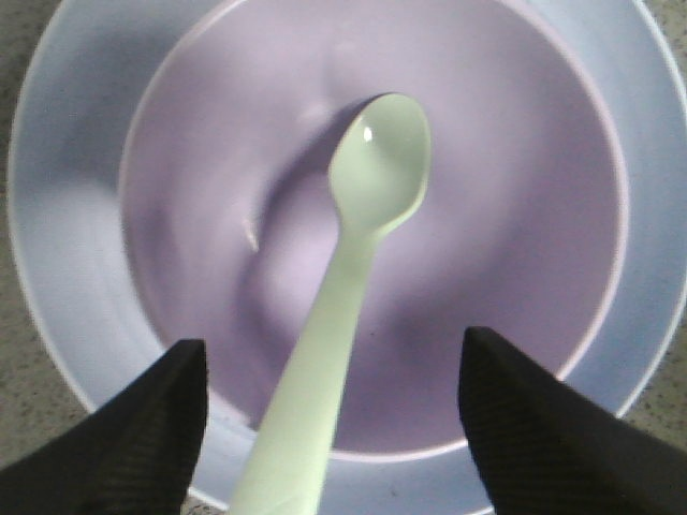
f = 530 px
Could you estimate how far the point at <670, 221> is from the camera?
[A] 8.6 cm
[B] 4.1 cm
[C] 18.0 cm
C
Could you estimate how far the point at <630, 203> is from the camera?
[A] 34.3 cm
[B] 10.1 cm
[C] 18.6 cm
C
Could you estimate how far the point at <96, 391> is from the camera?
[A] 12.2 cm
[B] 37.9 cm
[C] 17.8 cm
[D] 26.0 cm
C
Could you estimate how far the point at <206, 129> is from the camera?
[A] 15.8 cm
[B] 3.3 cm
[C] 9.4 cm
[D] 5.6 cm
A
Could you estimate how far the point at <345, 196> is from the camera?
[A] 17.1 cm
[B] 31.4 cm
A
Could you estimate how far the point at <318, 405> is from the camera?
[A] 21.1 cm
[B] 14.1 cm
B
